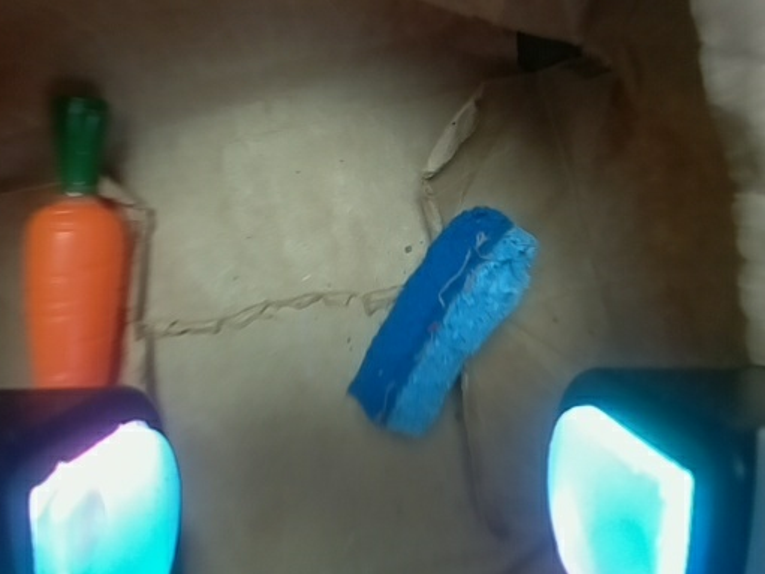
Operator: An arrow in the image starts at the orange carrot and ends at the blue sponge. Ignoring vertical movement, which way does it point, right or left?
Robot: right
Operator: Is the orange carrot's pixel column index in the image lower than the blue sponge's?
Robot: yes
